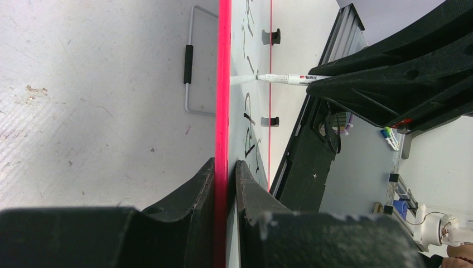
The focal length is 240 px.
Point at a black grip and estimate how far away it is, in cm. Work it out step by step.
Pixel: (189, 47)
Edge pixels: (187, 83), (189, 45)
Size in pixels = √((189 - 187)² + (83 - 45)²) = 38 px
Actual size ≈ 5.3 cm
Distance = focal length · actual size / size in pixels = 240 · 5.3 / 38 = 33.5 cm
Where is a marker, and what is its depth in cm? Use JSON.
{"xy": [291, 79], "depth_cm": 22.3}
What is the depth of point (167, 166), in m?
0.312
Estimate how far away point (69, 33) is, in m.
0.247
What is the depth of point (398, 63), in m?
0.192
